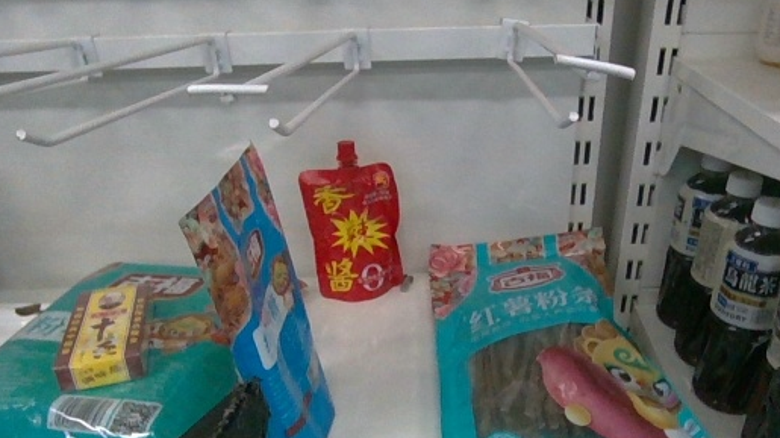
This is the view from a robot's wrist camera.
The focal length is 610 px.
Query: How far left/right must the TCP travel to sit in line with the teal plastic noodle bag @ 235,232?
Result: 15 centimetres to the left to line up with the teal plastic noodle bag @ 235,232.
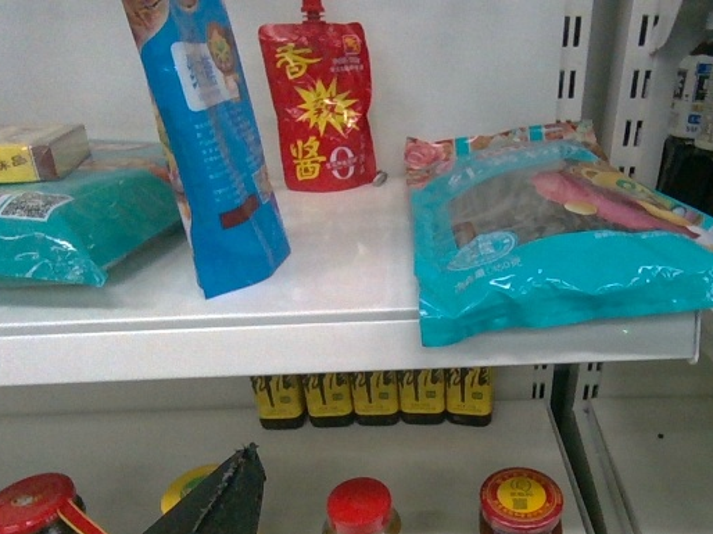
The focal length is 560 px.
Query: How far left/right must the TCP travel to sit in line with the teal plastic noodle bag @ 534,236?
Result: 5 centimetres to the right to line up with the teal plastic noodle bag @ 534,236.
